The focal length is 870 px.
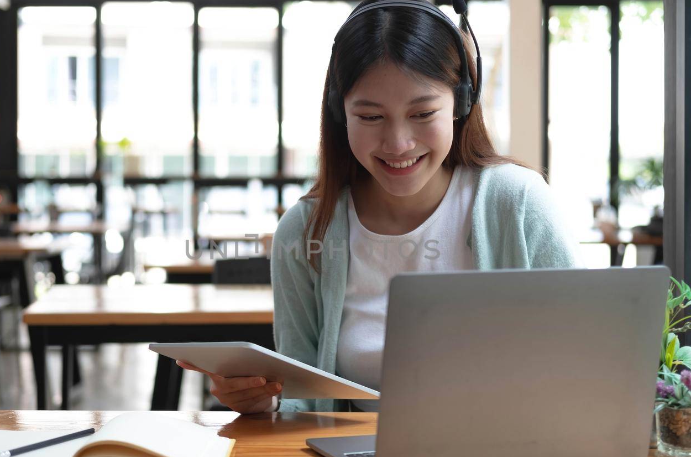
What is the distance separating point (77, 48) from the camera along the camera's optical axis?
31.9 ft

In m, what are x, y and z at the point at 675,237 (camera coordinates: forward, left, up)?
(1.68, -0.62, -0.02)

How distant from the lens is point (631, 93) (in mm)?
7364

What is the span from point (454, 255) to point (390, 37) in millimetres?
391

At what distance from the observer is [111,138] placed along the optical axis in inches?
385

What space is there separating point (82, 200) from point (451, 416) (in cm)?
921

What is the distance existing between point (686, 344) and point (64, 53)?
9185mm

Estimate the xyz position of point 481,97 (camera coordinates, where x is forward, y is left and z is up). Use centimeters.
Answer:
(158, -24, 24)

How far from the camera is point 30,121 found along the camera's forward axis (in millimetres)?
9714

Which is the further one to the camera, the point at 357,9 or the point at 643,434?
the point at 357,9

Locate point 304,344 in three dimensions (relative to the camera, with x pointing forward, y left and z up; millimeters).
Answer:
(1579, 75, -210)

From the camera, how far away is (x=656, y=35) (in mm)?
6764

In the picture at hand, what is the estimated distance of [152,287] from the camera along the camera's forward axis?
303 cm

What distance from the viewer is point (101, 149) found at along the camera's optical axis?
9708 millimetres

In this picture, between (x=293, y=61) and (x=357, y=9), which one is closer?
(x=357, y=9)

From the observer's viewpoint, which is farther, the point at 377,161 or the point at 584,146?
the point at 584,146

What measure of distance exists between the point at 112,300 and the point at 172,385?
0.58 m

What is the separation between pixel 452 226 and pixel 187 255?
2.76m

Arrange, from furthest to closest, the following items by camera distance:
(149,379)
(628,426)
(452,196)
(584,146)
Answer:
(584,146), (149,379), (452,196), (628,426)

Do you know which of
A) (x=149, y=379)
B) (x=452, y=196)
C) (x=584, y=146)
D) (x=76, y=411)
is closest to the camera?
(x=76, y=411)

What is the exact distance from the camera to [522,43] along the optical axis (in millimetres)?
4969

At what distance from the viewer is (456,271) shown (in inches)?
34.5

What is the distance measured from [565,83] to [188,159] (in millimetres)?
4469
